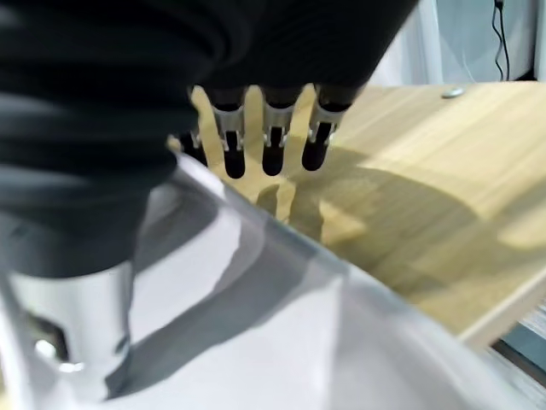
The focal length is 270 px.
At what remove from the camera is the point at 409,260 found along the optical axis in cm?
11.2

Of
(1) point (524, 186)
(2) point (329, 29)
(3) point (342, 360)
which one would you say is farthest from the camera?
(1) point (524, 186)

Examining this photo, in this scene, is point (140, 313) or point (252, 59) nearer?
point (252, 59)

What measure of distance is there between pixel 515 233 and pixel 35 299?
0.517 feet

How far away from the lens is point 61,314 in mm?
62

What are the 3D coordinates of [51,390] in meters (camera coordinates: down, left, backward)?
(0.056, 0.068, -0.087)

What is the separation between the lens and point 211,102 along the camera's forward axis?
0.112 metres

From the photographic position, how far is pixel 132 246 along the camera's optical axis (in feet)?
0.212

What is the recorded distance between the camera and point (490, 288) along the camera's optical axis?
0.312 ft

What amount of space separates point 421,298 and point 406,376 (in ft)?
0.112

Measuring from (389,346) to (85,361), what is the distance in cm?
8.3

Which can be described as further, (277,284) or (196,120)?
(277,284)

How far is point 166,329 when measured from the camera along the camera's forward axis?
0.328 feet

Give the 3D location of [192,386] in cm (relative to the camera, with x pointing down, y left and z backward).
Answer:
(5.3, 2.1, -8.5)

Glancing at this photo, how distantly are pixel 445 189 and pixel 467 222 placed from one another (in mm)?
24

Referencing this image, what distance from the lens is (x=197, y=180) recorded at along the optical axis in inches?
5.47

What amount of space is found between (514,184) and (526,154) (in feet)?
0.077

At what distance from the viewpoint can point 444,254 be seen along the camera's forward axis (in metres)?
0.108

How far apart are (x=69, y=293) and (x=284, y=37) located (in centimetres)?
7.4

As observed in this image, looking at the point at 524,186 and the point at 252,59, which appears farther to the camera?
the point at 524,186

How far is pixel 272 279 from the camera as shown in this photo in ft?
0.339

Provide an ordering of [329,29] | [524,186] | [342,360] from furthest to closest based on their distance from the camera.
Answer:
[524,186] > [342,360] > [329,29]

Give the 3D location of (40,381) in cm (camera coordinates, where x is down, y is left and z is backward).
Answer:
(5.4, 7.2, -8.8)
